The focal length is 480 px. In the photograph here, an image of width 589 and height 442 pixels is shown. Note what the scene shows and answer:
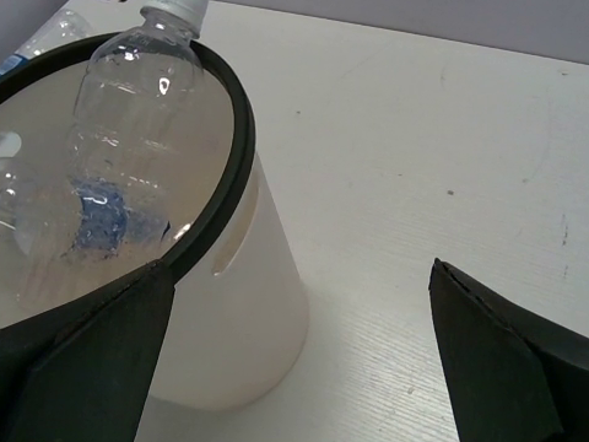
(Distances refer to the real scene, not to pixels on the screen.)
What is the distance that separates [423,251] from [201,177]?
0.873ft

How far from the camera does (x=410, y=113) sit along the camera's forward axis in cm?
53.6

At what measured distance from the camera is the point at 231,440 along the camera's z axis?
396 mm

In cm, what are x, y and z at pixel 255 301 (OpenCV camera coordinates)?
(-2.3, 4.9, 29.6)

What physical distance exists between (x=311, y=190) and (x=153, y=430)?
0.269 metres

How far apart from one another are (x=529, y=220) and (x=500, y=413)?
39.2 cm

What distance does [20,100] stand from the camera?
0.993ft

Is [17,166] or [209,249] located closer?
[209,249]

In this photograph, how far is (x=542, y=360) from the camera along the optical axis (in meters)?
0.076

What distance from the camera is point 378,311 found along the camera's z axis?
0.425 meters

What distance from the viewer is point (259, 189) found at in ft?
0.875

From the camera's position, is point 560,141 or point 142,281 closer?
point 142,281

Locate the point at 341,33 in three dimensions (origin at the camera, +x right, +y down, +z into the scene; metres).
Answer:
(0.063, -0.247, 0.631)

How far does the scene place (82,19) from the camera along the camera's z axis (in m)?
0.732

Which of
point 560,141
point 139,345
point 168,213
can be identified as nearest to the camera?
point 139,345

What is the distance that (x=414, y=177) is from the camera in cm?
49.1

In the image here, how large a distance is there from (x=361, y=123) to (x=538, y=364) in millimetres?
487

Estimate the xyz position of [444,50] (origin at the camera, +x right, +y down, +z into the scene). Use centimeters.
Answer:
(18.4, -20.7, 57.5)

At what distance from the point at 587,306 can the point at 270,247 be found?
0.921 ft

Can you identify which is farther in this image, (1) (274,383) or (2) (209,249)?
(1) (274,383)

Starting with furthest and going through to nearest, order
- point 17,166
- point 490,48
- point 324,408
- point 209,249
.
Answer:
point 490,48 > point 324,408 > point 17,166 > point 209,249

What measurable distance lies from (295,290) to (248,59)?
1.261 ft

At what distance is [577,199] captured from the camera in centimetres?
43.9
